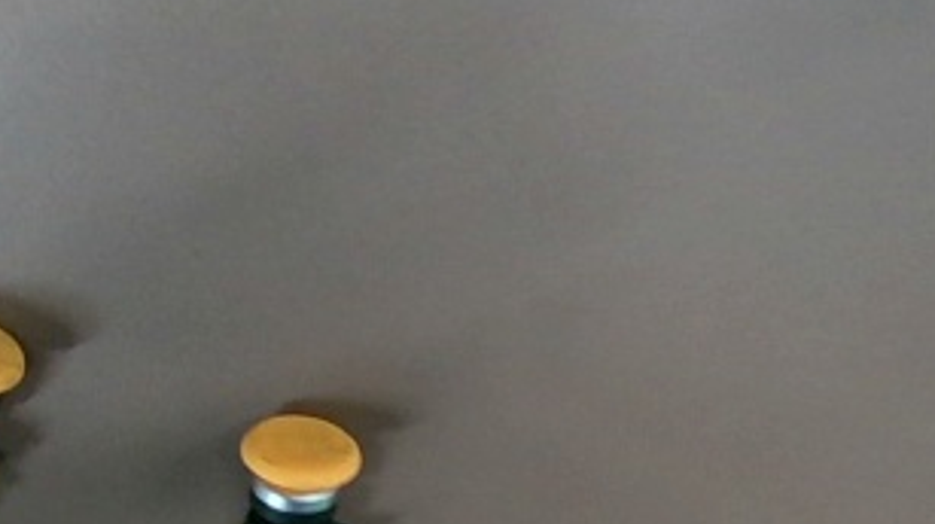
Prompt: Considering only horizontal position, should the yellow button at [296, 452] be moved right or left to be centred in the frame?
Response: right

Prompt: Would the yellow button turn out too wide for fingers spreading to 5 cm? True or false?
Response: false

